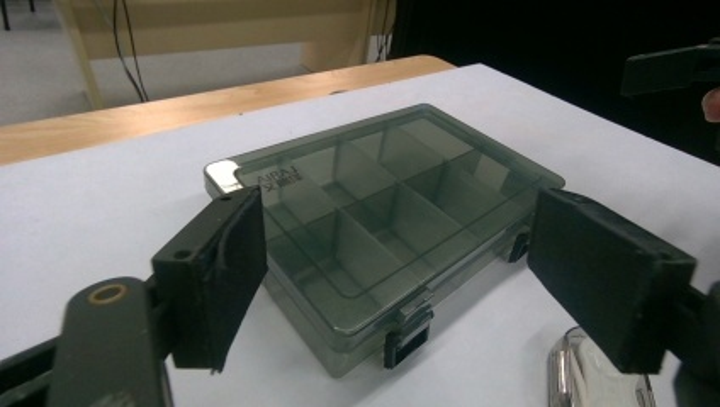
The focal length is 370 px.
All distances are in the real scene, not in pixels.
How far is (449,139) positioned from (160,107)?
0.982 feet

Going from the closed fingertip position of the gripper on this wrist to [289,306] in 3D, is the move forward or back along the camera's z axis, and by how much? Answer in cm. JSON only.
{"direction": "forward", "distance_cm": 7.2}

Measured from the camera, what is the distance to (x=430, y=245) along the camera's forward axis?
0.190m

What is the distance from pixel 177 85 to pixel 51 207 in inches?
72.68

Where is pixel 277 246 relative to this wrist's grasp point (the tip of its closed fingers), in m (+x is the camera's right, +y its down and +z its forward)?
(-0.049, 0.014, 0.063)

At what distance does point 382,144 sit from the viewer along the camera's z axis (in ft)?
0.869

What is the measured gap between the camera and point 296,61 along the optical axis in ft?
7.361

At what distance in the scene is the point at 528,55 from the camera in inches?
39.06

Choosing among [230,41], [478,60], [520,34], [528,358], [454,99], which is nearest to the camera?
[528,358]

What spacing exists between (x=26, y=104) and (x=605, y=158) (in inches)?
83.16

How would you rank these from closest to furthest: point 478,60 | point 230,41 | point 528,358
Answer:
1. point 528,358
2. point 478,60
3. point 230,41

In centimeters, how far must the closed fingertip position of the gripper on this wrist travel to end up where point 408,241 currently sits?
8.1

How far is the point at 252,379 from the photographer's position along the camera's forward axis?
16.9cm

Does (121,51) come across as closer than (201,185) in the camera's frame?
No

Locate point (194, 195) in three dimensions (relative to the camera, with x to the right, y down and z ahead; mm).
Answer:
(-116, -5, 259)

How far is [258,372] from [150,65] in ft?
7.414

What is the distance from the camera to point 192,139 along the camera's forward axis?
0.311 metres

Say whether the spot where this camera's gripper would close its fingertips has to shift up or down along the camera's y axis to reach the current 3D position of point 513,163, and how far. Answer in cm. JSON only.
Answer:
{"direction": "up", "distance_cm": 3.4}

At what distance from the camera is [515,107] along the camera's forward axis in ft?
1.471

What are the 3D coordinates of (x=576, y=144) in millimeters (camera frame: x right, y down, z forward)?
(233, -61, 390)

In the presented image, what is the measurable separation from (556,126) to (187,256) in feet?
1.477

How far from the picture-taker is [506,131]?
39.8 cm

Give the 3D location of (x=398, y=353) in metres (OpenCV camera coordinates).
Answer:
(0.019, 0.072, 0.174)

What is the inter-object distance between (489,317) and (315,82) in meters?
0.379

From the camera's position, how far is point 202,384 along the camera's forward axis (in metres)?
0.164

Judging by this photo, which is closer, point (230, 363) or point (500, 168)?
point (230, 363)

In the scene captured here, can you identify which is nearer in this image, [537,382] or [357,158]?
[537,382]
